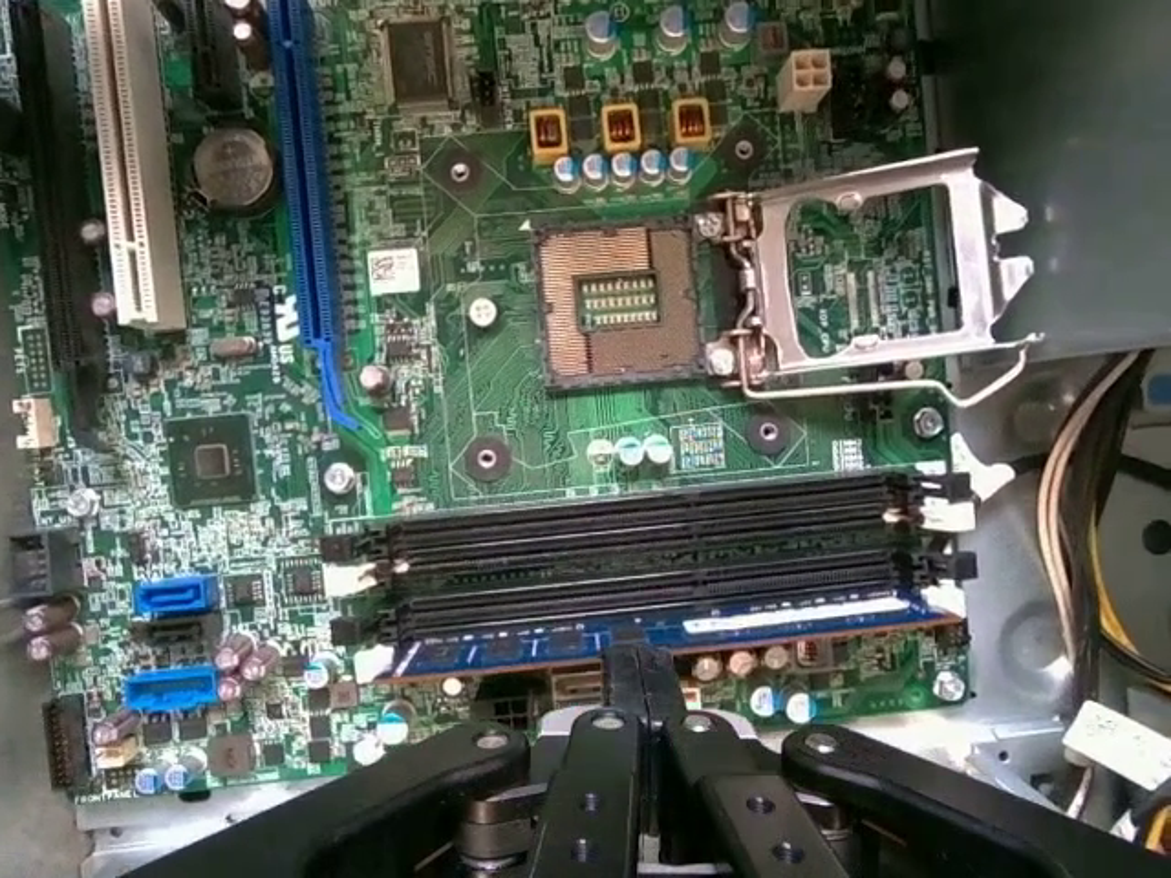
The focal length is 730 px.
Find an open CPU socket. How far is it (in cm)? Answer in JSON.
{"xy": [615, 304], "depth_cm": 18.9}
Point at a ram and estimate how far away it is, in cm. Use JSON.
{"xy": [547, 648], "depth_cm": 17.2}
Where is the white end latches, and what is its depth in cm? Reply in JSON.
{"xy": [945, 595], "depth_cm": 17.9}
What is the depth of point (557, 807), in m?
0.089
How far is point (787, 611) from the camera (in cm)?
17.9
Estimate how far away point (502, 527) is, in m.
0.185
